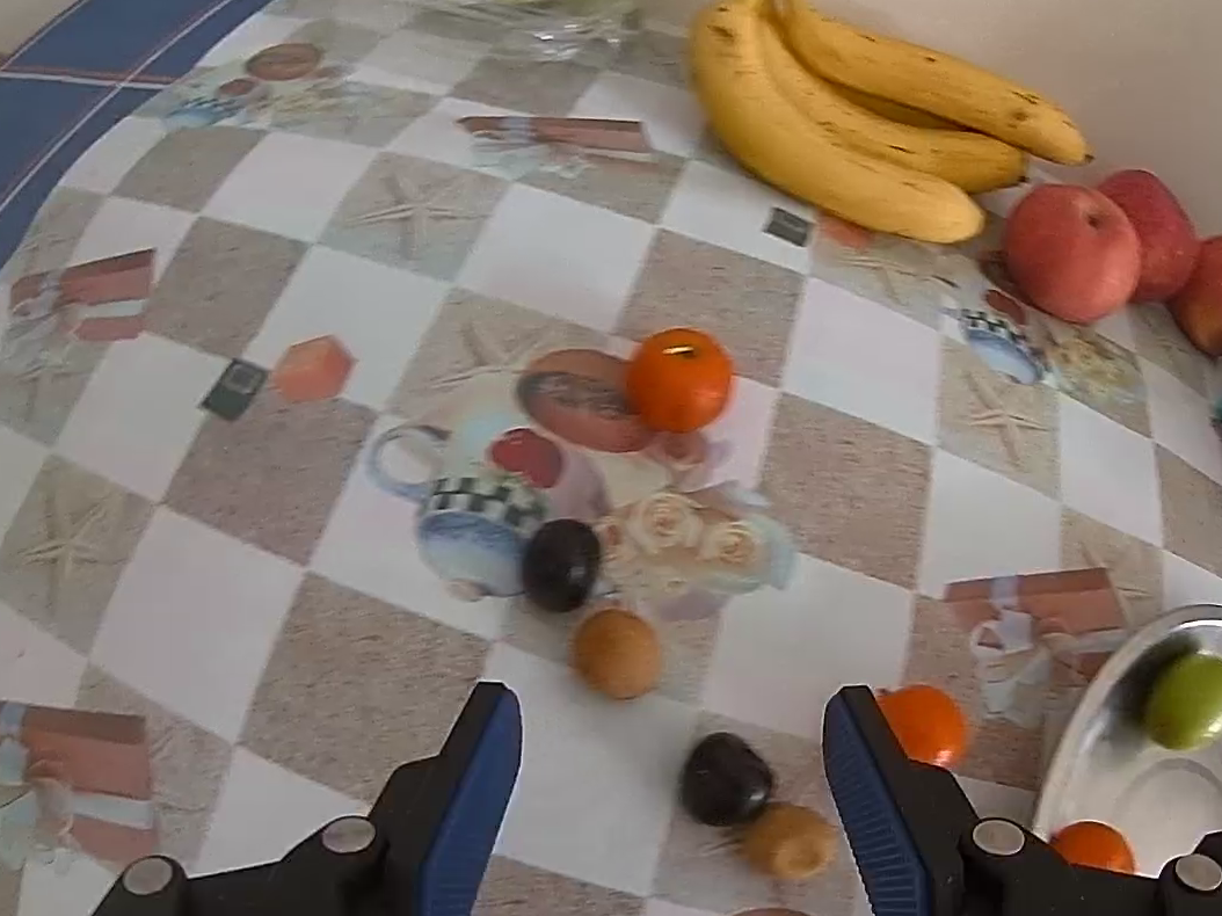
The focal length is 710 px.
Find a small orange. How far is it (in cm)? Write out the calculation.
Location: (678, 379)
Endpoints: (646, 430), (710, 335)
Apparent size = sqrt((710 - 646)^2 + (430 - 335)^2) = 115 px
True size: about 3.8 cm
Distance from the camera = focal length * true size / apparent size = 710 * 3.8 / 115 = 23.5 cm
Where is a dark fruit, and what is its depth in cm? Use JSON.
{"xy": [724, 777], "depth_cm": 18.6}
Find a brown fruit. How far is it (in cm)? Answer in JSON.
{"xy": [788, 840], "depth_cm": 17.9}
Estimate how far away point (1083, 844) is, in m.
0.186
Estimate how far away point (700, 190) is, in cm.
29.8
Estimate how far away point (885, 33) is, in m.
0.337
